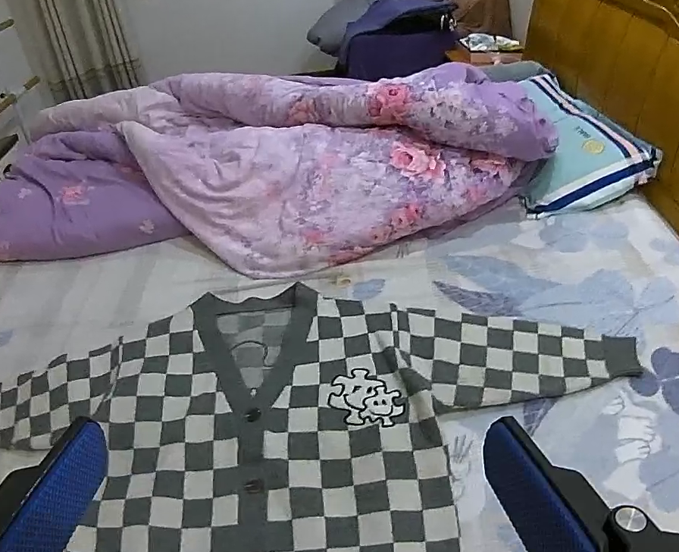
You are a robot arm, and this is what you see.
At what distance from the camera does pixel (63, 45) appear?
~259 centimetres
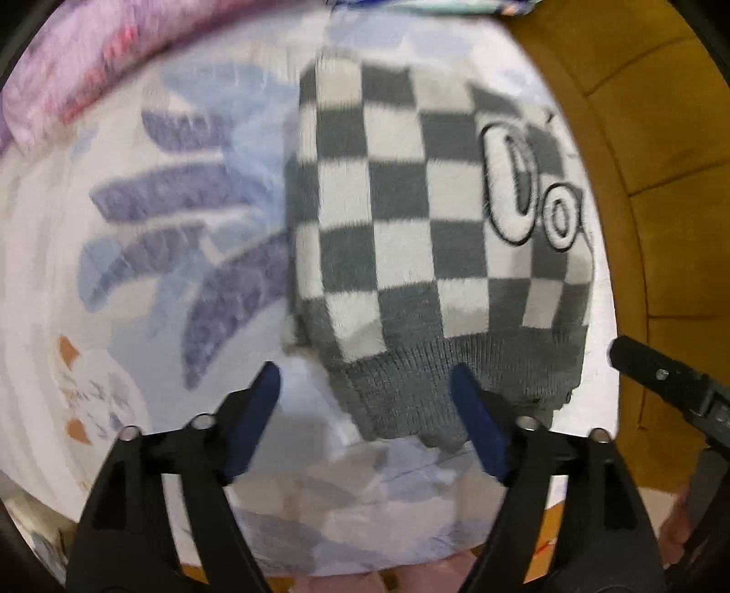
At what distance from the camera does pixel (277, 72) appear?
~25 centimetres
